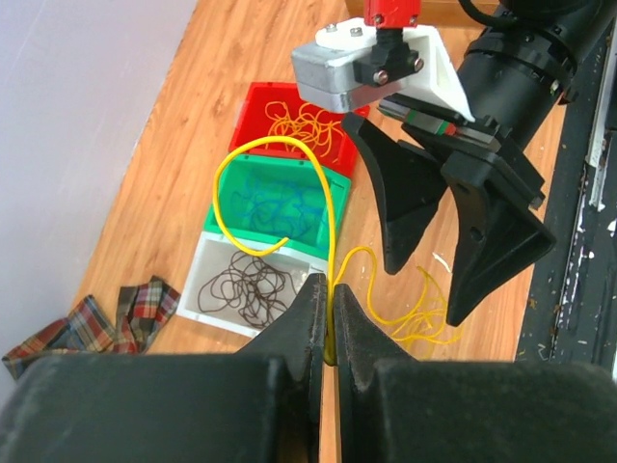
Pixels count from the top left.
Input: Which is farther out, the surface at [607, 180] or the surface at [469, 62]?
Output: surface at [607, 180]
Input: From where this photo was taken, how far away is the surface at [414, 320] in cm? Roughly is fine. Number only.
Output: 53
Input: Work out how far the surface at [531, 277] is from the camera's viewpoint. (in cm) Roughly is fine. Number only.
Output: 50
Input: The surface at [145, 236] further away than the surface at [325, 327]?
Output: Yes.
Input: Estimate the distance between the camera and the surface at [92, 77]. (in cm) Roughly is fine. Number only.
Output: 70
